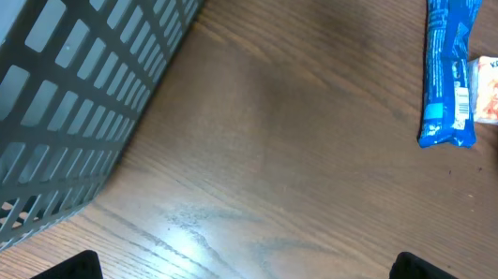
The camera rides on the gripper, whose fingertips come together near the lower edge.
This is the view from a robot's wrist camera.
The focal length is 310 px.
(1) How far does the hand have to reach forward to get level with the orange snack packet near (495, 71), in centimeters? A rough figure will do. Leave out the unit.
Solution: 29
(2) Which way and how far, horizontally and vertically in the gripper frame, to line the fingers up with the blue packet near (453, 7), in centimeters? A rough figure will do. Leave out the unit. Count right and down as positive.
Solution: (25, -8)
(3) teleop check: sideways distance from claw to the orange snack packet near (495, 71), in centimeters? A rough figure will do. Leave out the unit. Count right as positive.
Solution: 29
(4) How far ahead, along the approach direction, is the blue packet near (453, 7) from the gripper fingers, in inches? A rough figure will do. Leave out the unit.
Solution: 13
